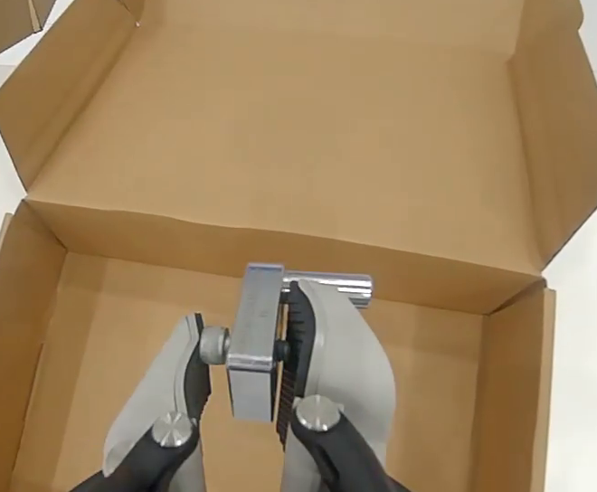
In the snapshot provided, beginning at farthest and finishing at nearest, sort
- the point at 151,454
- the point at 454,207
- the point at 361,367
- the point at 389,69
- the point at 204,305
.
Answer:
the point at 389,69 → the point at 204,305 → the point at 454,207 → the point at 361,367 → the point at 151,454

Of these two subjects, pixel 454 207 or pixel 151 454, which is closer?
pixel 151 454

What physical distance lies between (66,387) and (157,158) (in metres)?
0.17

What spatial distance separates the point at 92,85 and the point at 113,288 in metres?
0.15

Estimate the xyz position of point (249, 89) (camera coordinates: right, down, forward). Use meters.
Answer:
(-0.033, -0.110, 0.324)

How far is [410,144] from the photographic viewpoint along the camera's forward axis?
0.978 feet

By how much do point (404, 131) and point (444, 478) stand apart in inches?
8.76

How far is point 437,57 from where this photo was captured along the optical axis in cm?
35.9

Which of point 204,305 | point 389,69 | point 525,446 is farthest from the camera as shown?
point 389,69

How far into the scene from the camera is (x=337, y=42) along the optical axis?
1.185ft

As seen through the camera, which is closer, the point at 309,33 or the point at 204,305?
the point at 204,305

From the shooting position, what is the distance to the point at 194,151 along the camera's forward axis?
28.5 cm

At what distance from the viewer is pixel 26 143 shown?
25.8cm

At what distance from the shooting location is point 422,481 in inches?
10.54

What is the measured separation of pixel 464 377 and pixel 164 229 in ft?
0.70

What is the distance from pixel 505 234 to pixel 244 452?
202mm

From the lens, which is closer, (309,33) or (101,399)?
(101,399)

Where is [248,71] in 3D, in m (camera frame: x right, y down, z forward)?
(-0.035, -0.126, 0.335)

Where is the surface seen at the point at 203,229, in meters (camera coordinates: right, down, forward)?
(-0.054, -0.011, 0.258)

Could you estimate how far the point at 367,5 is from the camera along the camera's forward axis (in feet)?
1.22

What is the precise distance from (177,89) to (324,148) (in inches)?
4.69

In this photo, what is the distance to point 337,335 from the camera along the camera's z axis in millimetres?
108

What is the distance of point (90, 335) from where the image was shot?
28.9 centimetres
